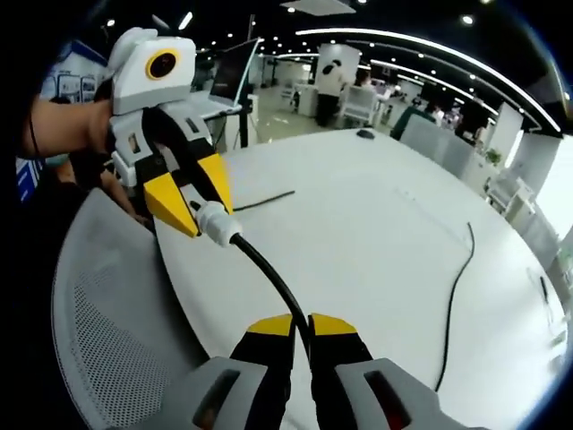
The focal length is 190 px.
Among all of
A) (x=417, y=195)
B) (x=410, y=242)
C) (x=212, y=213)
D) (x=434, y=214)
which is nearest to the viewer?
(x=212, y=213)

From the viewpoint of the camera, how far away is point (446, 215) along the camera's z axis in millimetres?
457

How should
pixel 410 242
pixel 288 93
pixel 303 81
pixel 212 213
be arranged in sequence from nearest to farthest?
1. pixel 212 213
2. pixel 410 242
3. pixel 288 93
4. pixel 303 81

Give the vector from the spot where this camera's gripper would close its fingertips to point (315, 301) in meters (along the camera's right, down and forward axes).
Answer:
(0.026, 0.053, 0.133)

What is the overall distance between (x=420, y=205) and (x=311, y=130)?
3.051 metres

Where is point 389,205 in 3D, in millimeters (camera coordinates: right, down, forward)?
(247, -44, 449)

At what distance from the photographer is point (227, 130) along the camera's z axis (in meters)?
1.788

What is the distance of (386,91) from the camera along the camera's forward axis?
8.559 ft

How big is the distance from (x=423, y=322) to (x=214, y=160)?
36.4 cm

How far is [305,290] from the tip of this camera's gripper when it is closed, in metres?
0.150

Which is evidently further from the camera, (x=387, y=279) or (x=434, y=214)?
(x=434, y=214)

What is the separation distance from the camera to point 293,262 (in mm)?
304

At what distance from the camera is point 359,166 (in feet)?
1.939

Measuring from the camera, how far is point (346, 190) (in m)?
0.473

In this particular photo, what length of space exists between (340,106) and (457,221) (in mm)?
3294

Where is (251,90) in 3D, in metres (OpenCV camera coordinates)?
(-1.249, -3.775, 4.339)

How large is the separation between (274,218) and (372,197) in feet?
0.876

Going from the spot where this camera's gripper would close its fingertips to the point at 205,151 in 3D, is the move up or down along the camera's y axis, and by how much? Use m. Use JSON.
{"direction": "up", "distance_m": 0.120}

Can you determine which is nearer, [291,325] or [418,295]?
[291,325]

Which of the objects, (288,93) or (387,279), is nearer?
(387,279)

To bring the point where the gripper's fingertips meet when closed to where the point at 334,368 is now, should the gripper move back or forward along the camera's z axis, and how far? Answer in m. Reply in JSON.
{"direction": "back", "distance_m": 0.074}

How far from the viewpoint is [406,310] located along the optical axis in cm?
24.8

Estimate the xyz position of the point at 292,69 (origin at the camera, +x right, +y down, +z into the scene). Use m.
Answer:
(-0.077, -4.413, 4.152)

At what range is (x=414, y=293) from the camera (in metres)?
0.271

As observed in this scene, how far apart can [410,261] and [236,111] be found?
0.612 m

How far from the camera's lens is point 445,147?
763 mm

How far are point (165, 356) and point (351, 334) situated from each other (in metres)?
0.241
